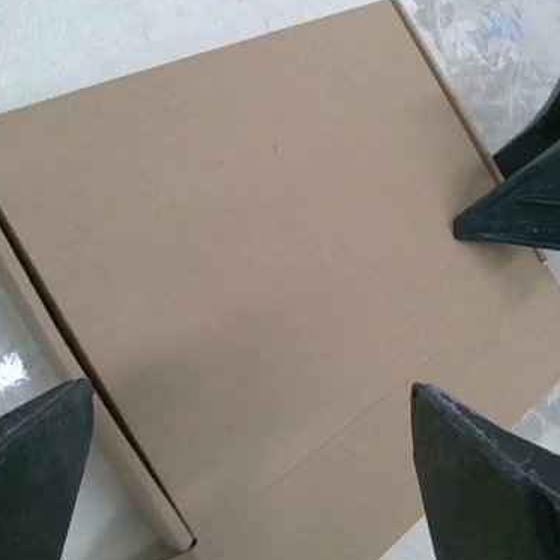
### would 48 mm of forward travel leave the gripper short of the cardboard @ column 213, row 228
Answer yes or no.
Yes

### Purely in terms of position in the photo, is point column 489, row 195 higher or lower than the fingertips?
Higher

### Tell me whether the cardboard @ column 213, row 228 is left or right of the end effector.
Left

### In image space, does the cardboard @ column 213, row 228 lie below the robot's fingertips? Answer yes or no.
No

